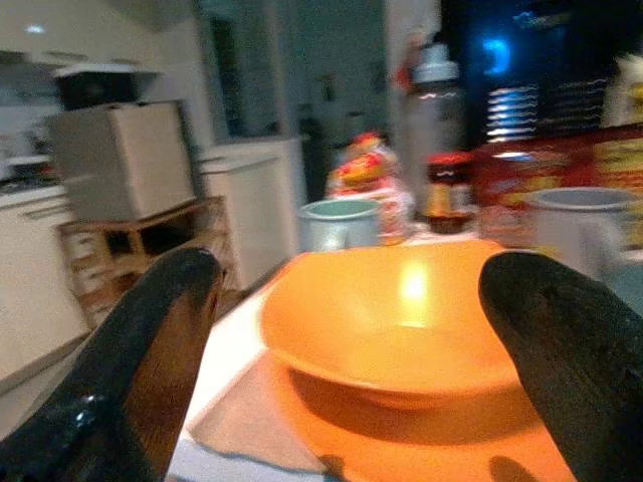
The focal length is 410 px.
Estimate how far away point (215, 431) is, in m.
0.235
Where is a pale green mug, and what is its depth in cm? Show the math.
Location: (341, 222)
Edge pixels: (302, 226), (378, 222)
Size in the image = sqrt((378 - 302)^2 + (226 - 222)^2) = 76 px
Real size ≈ 7.8 cm
Depth = focal length * real size / size in the image = 410 * 7.8 / 76 = 42.1 cm
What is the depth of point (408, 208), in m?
0.528
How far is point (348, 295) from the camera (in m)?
0.310
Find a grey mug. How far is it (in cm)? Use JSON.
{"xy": [578, 227], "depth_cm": 33.7}
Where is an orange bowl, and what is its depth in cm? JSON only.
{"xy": [398, 316], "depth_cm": 30.3}
